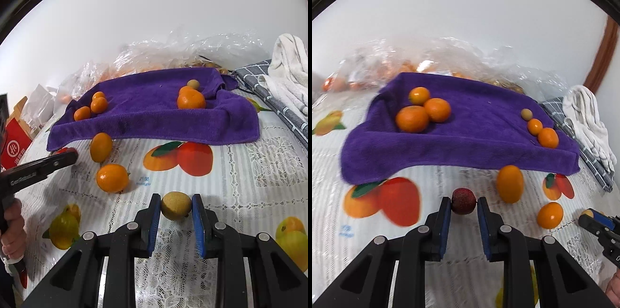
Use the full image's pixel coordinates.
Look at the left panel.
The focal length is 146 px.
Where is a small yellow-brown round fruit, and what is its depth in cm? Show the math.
Position in the image: (176, 210)
Edges: (176, 191), (176, 220)
Span in the image = 220 - 191 = 29 px
Real span: about 2.3 cm
Depth = focal length * real span / span in the image = 146 * 2.3 / 29 = 11.6 cm
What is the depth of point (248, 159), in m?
0.16
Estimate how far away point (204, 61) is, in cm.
31.6
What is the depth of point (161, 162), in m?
0.17
